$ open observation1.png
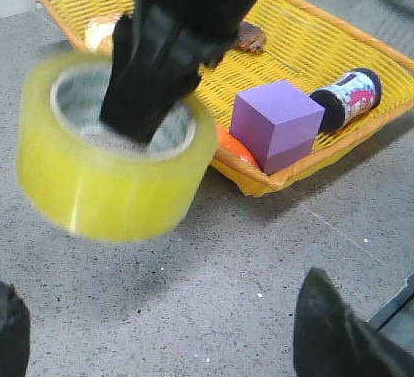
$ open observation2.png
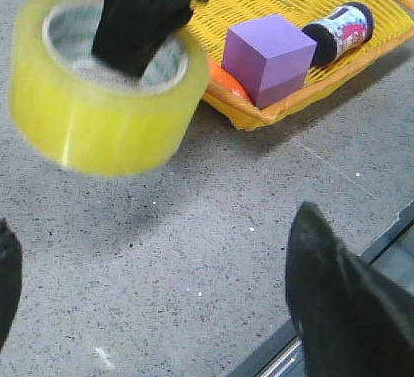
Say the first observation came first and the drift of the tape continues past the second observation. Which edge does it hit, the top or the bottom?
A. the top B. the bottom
A. the top

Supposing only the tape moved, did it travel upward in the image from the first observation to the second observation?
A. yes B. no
A. yes

